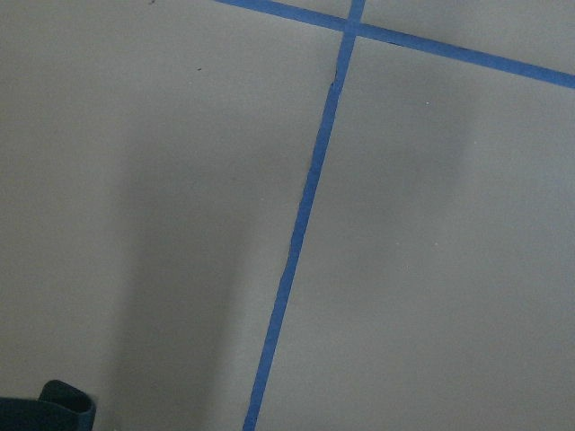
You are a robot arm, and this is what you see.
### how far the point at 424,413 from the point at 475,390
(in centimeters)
4.7cm

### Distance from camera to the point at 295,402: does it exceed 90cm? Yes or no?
no

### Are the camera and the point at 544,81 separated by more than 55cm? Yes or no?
no

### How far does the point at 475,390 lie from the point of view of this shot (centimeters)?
34.5cm

